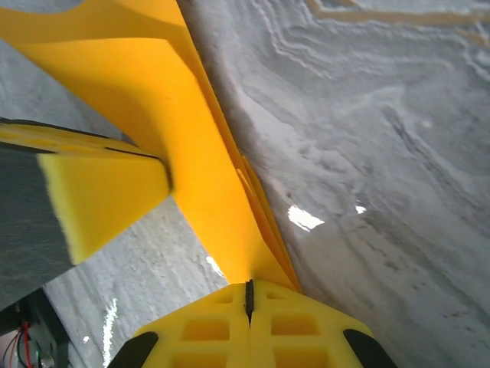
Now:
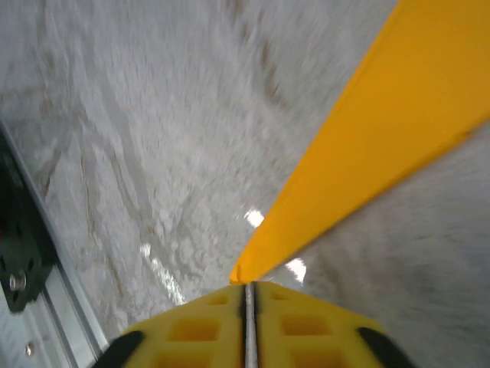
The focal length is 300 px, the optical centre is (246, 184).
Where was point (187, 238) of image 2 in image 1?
[123, 316]
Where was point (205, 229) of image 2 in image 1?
[129, 308]
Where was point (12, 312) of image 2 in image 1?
out of view
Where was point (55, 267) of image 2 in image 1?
[69, 344]
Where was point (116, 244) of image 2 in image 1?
[92, 324]
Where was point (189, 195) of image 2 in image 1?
[113, 281]
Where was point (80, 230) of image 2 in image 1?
[71, 313]
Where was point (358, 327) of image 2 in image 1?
on the gripper
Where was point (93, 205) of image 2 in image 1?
[71, 292]
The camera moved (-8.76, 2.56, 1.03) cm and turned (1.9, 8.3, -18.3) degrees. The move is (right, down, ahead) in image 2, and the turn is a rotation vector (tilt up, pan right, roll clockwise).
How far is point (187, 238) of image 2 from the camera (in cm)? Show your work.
In image 1: (123, 316)
Lens distortion: small
Corrected for the turn = (123, 316) rotated by (-1.9, -8.3, 18.3) degrees = (25, 282)
Disparity in x = 25 - 187 = -162 px
Pixels from centre = 25 - 246 = -221 px
Depth = (focal length * move right - pixels from centre * move ahead) / disparity = (300 * (-8.76) - (-221) * 1.03) / (-162) = (-2628 - (-227.63)) / (-162) = -2400.37 / (-162) = 14.8 cm
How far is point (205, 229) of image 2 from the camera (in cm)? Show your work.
In image 1: (129, 308)
Lens distortion: small
Corrected for the turn = (129, 308) rotated by (-1.9, -8.3, 18.3) degrees = (35, 276)
Disparity in x = 35 - 205 = -170 px
Pixels from centre = 35 - 246 = -211 px
Depth = (focal length * move right - pixels from centre * move ahead) / disparity = (300 * (-8.76) - (-211) * 1.03) / (-170) = (-2628 - (-217.33)) / (-170) = -2410.67 / (-170) = 14.2 cm
